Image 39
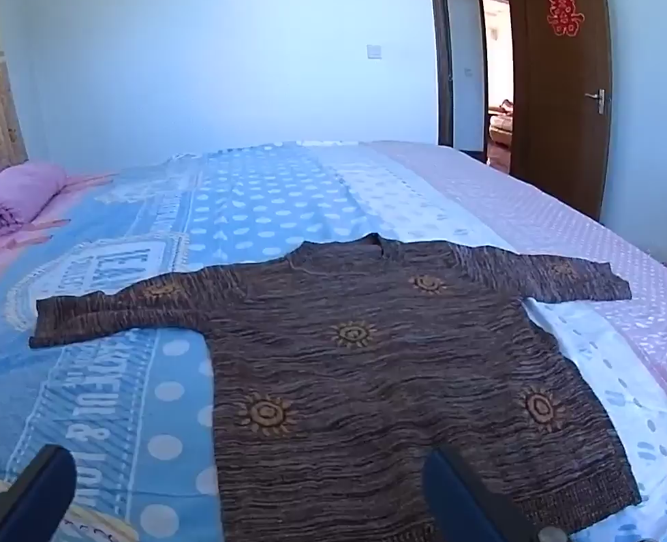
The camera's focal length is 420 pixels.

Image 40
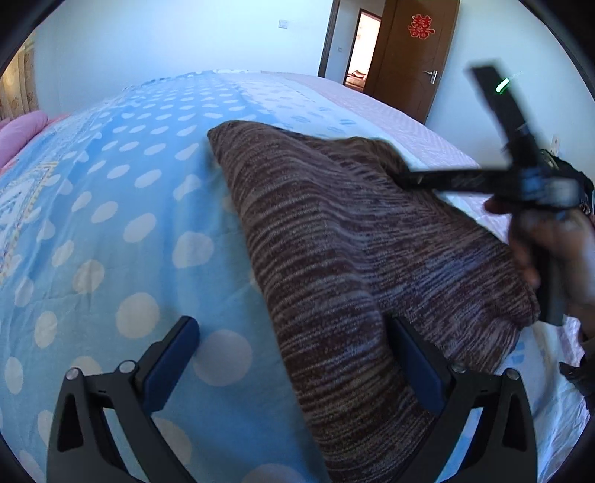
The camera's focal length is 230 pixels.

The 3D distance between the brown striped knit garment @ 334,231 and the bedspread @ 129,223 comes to 15.8 centimeters.
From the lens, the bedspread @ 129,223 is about 15.0 centimeters away.
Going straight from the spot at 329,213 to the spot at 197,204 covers 11.0 centimeters.
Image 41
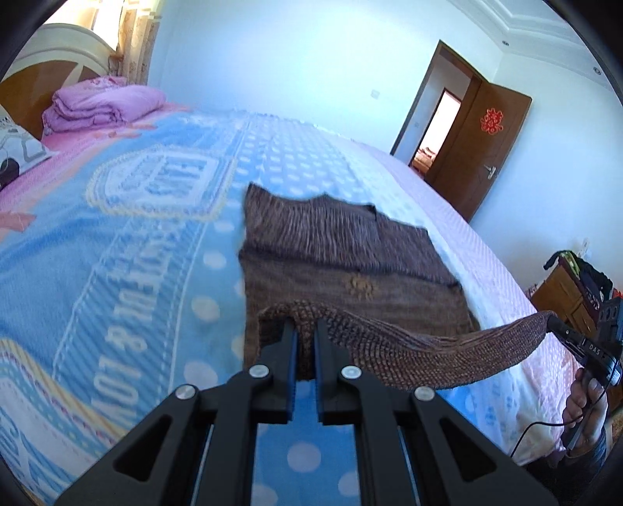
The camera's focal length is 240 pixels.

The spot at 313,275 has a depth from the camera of 31.3 centimeters.
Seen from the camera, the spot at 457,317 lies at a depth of 33.4 centimeters.
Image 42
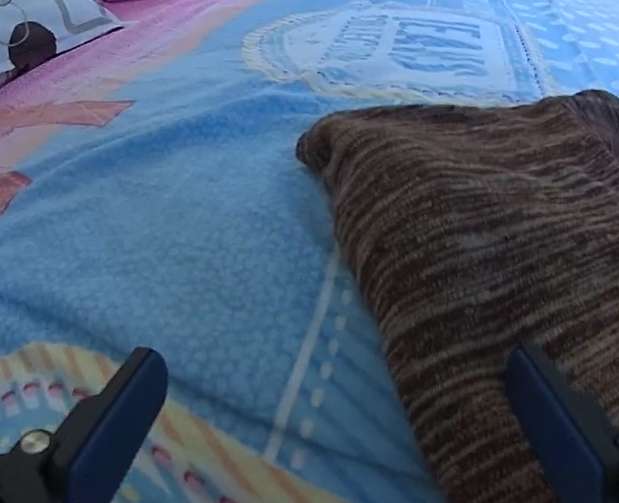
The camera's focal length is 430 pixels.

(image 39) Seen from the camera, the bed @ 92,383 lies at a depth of 36.5 centimeters.
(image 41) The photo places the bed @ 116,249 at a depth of 22.9 centimeters.
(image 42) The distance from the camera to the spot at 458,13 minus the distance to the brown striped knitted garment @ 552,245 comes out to 34.6 centimeters.
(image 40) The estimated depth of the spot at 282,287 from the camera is 9.6 centimeters.
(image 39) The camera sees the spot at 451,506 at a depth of 8.6 centimeters.
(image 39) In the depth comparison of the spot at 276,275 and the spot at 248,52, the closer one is the spot at 276,275.
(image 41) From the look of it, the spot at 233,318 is 22.9 centimeters from the camera.
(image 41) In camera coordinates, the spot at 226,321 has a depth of 22.3 centimeters.
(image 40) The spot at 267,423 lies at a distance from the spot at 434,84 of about 247.4 centimeters.
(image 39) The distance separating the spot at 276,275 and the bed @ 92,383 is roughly 30.4 centimeters.
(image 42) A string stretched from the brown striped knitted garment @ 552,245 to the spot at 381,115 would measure 10.2 centimeters.
